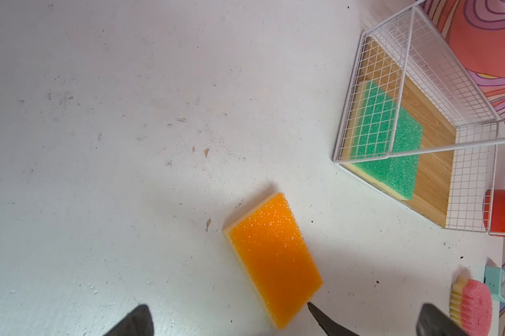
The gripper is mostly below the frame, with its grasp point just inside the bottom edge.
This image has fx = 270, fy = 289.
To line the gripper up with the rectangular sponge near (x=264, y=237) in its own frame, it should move 1.9 cm to the left and 9.1 cm down.
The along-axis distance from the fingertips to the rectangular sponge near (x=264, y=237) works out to 14.9 cm.
